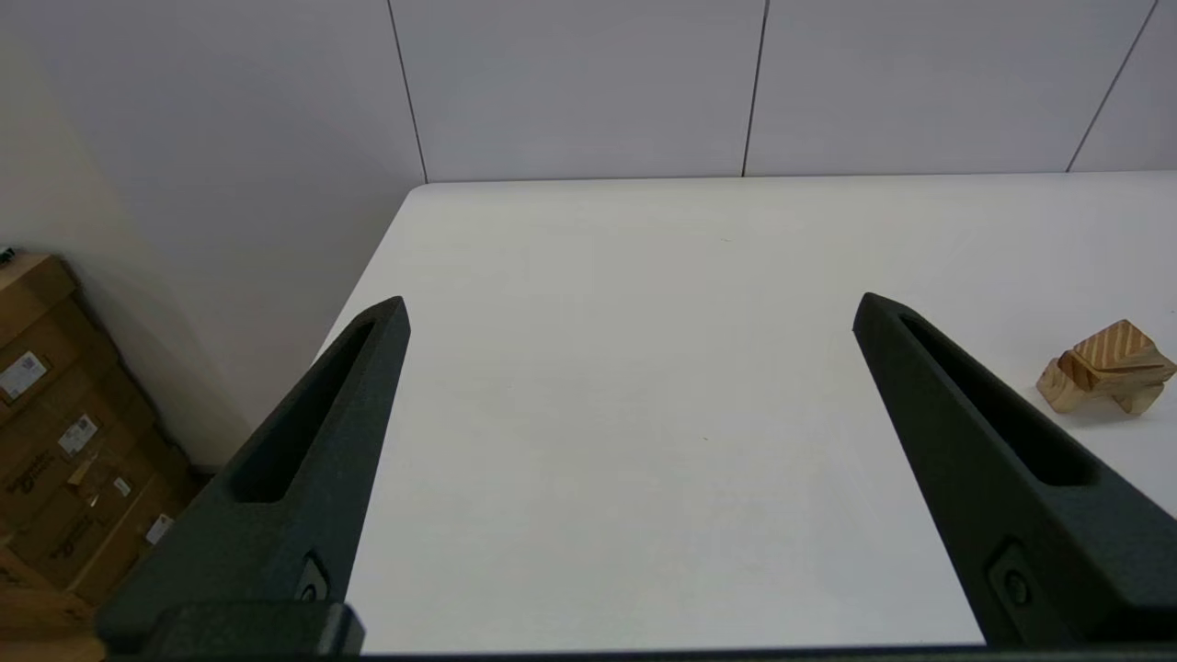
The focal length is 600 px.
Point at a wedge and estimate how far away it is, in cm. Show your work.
Position in the image: (1114, 347)
Edge pixels: (1074, 347), (1142, 413)
Size in the image = √((1142 − 1074)² + (413 − 347)²) = 95 px
True size ≈ 6.9 cm
Distance from the camera = focal length × true size / size in the image = 600 × 6.9 / 95 = 43.6 cm
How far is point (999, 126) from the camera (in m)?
0.692
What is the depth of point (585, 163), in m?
0.718
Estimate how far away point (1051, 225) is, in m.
0.633
